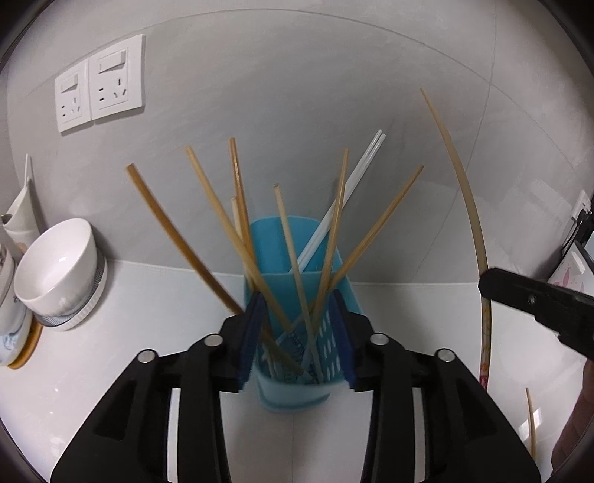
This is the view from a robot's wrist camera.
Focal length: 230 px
Query: distance camera pixel [436, 98]
Round it.
Result: 17 cm
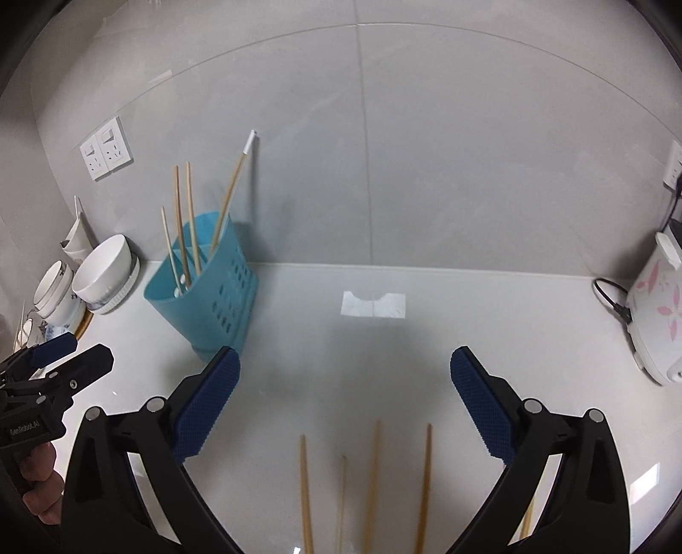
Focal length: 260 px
Query: distance camera pixel [196, 328]
Round it.
Result: 26 cm
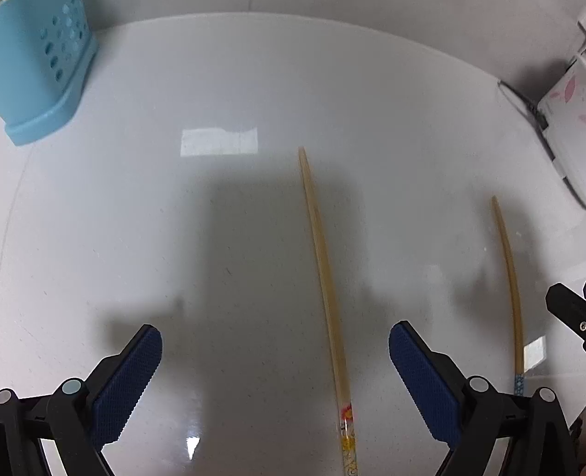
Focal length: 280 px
Query: distance camera pixel [136, 201]
Round it.
Result: 16 cm
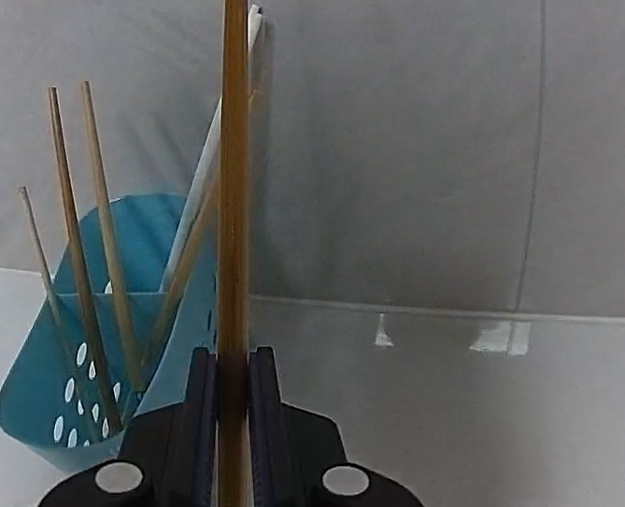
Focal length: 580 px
Query: distance camera pixel [526, 4]
Round it.
Result: 23 cm
